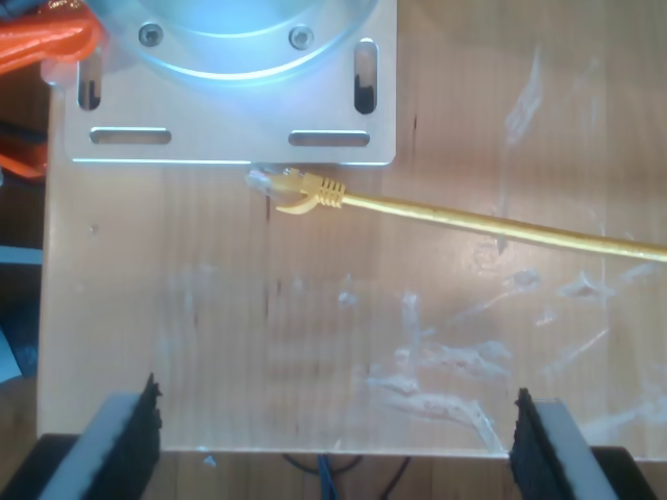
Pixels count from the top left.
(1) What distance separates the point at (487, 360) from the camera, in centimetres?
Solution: approximately 24.4 centimetres
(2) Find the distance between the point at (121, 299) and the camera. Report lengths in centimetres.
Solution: approximately 24.4 centimetres
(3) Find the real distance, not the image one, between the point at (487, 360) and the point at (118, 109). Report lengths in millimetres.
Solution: approximately 169 millimetres
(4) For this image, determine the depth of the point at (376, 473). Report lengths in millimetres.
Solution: approximately 768 millimetres
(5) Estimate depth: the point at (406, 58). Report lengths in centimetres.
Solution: approximately 24.8 centimetres
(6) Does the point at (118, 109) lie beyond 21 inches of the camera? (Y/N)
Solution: N
